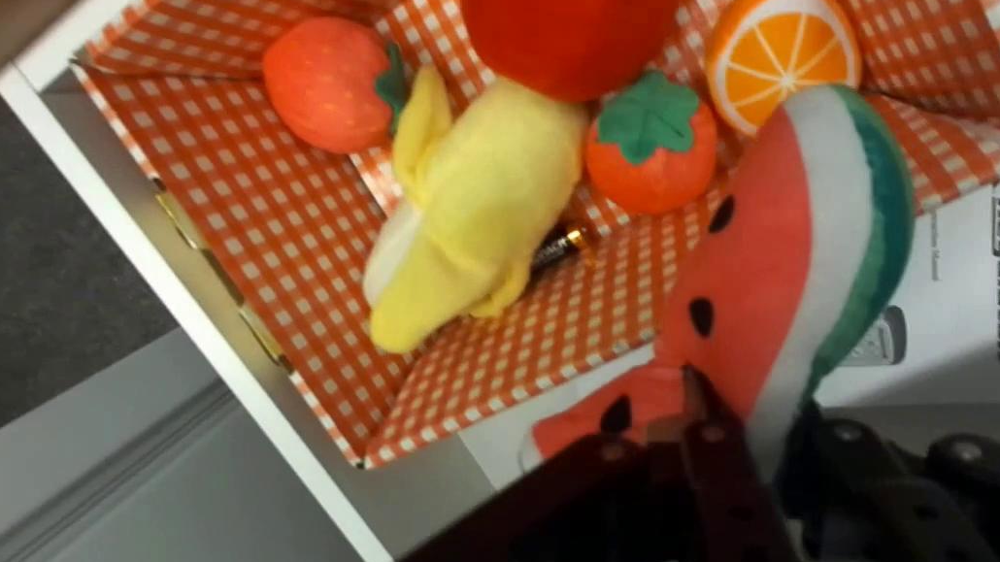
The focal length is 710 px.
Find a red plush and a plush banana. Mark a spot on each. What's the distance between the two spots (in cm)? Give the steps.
Red plush: pixel (568, 20), depth ≈ 23.3 cm
Plush banana: pixel (486, 168), depth ≈ 27.5 cm
Gap in the image plane ≈ 5.2 cm
Depth gap = 27.5 − 23.3 = 4.2 cm
Distance = √(gap in the image plane² + depth gap²) = √(5.2² + 4.2²) = 6.7 cm
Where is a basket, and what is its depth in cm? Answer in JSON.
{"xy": [283, 202], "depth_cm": 29.5}
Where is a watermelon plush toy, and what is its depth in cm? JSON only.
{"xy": [792, 270], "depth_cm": 12.4}
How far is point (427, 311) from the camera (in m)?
0.277
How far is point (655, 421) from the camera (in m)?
0.143
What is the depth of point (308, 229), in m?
0.300
